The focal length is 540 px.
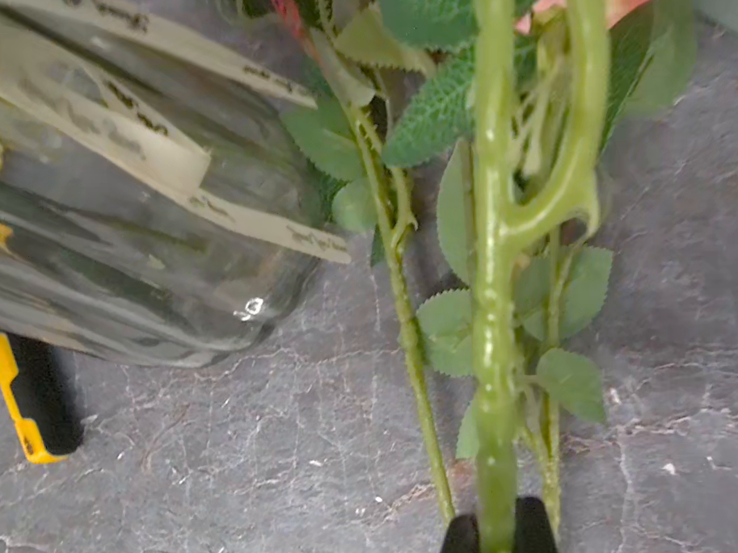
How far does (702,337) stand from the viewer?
0.18 m

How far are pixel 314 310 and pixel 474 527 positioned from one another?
0.15 meters

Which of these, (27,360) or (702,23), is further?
(27,360)

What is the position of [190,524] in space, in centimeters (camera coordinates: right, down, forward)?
(-6.5, 8.8, 23.3)

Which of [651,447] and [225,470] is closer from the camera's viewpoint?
[651,447]

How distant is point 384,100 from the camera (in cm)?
21.8

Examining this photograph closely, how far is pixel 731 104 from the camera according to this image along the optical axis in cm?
19.5

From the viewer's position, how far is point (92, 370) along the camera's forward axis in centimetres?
25.9

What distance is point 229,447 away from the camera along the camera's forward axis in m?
0.23

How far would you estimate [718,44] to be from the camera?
0.20m

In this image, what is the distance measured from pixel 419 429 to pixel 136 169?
0.13 m

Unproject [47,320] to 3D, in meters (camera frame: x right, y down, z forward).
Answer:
(-0.086, 0.011, 0.175)

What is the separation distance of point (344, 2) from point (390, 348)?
0.415ft

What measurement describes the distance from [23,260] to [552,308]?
0.15 meters

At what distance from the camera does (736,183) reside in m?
0.19

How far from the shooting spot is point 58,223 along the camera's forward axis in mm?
148

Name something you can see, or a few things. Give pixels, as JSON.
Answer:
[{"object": "thick green stem", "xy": [492, 299]}]
